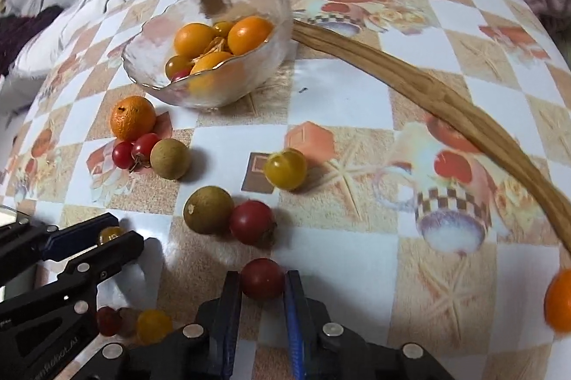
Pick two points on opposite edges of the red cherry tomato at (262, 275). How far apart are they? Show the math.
Actual size ≈ 2.0 cm
Edge pixels: (262, 258), (262, 301)
Size in the image = 301 - 258 = 43 px
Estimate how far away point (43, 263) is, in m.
0.19
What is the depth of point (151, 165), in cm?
15.6
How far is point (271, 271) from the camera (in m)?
0.12
